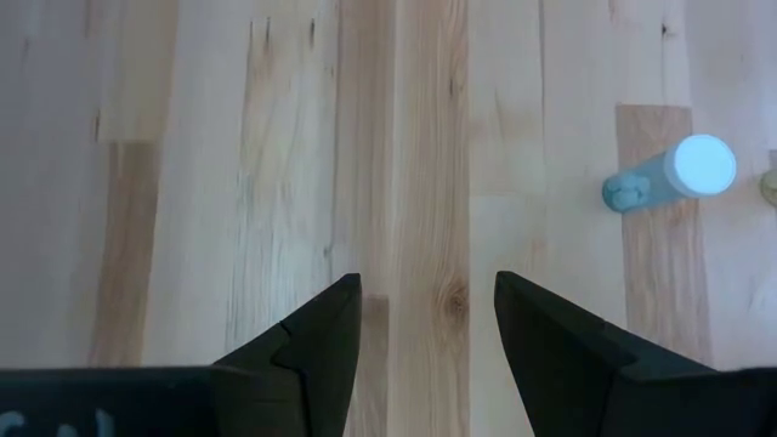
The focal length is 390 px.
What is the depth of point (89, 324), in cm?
21.0
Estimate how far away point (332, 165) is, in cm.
22.5
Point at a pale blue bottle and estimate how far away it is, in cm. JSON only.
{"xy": [692, 171], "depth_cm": 16.5}
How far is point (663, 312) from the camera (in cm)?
21.7
